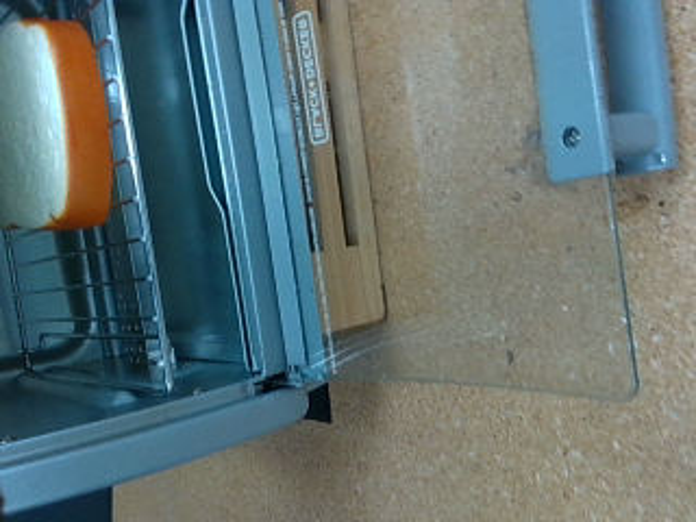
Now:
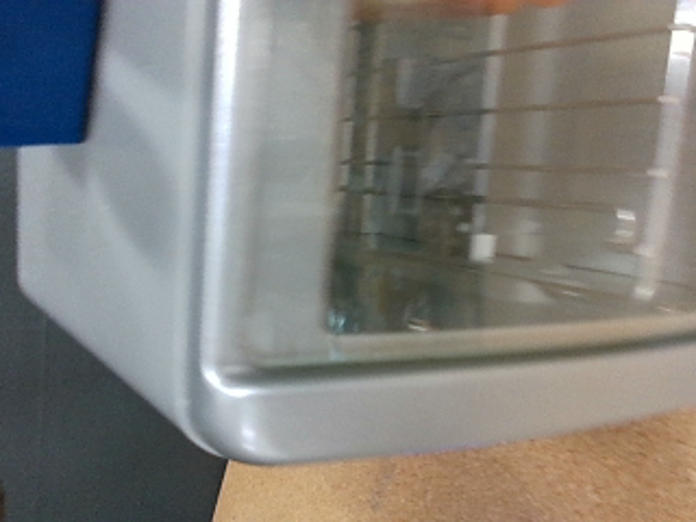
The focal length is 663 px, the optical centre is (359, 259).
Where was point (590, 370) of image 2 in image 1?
[120, 442]
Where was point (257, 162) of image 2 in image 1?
out of view
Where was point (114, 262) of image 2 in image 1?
out of view
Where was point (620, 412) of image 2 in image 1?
[151, 461]
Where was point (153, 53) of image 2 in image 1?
out of view
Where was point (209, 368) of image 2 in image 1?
out of view
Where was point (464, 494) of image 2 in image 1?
out of view
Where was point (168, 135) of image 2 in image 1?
out of view
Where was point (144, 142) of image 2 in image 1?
out of view
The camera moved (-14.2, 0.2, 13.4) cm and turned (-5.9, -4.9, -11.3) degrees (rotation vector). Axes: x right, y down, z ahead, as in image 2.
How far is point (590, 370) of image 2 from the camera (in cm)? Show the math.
In image 1: (120, 442)
Lens distortion: small
Corrected for the turn = (120, 442) rotated by (5.9, 4.9, 11.3) degrees = (163, 325)
Shift in x = 163 - 590 = -427 px
Pixels from centre = 163 - 359 = -196 px
Depth = (focal length * move right - pixels from centre * move ahead) / shift = (663 * (-14.2) - (-196) * 13.4) / (-427) = (-9414.6 - (-2626.4)) / (-427) = -6788.2 / (-427) = 15.9 cm
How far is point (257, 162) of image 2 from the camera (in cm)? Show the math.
In image 1: out of view, so can't triangulate
Depth ~ 12.7 cm
